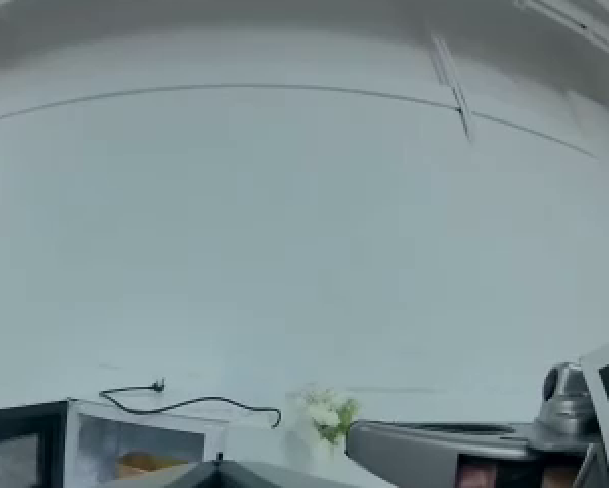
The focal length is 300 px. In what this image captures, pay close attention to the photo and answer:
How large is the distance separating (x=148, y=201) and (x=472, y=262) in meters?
1.19

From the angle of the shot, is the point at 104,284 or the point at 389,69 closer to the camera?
the point at 104,284

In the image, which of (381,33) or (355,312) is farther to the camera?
(381,33)

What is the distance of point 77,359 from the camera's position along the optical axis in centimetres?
78.0

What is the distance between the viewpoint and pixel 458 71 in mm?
1507

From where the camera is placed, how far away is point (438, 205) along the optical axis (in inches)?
46.03

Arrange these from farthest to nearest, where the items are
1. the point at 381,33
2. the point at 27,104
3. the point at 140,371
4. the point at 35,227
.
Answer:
the point at 381,33
the point at 27,104
the point at 35,227
the point at 140,371

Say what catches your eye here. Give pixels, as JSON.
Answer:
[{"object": "container", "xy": [152, 468]}]

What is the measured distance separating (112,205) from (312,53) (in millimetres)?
1137

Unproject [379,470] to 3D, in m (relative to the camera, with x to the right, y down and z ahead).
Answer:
(0.048, 0.121, 0.143)

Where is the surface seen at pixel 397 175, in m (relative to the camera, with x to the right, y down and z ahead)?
(0.351, -0.260, 1.189)

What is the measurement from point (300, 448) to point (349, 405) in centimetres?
23.8

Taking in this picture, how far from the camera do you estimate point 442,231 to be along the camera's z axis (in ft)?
3.71

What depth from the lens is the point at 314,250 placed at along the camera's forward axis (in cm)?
103.2

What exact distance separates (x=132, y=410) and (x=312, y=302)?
62.1cm

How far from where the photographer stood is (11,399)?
2.209ft

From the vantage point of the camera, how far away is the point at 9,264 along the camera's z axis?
854 mm

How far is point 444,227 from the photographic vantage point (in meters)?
1.14
